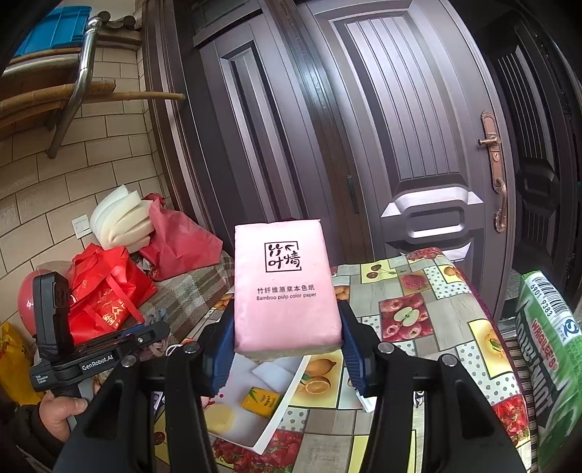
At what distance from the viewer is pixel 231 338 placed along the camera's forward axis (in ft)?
0.292

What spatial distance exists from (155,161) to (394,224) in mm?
1288

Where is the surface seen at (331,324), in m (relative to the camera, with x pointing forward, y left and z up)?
(0.091, -0.018, -0.034)

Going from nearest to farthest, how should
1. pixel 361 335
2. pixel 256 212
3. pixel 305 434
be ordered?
pixel 361 335, pixel 305 434, pixel 256 212

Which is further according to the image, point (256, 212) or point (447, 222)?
point (256, 212)

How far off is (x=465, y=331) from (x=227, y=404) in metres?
0.524

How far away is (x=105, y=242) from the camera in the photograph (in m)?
0.591

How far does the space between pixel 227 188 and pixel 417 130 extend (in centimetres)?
91.3

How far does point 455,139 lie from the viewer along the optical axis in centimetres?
66.4

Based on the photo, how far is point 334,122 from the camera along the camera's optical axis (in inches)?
28.21

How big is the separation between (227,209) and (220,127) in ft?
1.454

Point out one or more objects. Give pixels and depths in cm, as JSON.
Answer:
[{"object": "pink tissue pack", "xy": [286, 287], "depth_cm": 9.8}, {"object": "tray", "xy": [276, 411], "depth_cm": 30.4}, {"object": "yellow packet", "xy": [262, 400], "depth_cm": 33.9}]

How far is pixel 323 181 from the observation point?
93.2 centimetres

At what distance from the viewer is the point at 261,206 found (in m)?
1.110

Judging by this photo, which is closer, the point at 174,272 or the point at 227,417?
the point at 227,417

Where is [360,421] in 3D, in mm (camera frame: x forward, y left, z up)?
(276, -120, -294)

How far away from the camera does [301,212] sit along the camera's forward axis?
1.047 m

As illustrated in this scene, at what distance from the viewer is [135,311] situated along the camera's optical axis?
535 millimetres
